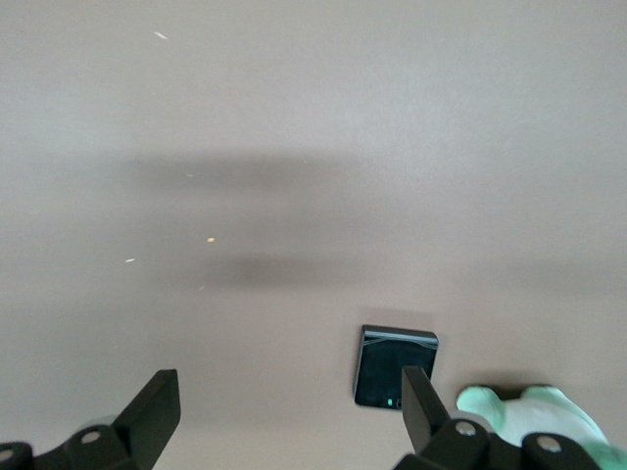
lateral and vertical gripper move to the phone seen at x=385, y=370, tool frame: 80mm right and 93mm down
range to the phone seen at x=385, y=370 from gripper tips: 228mm
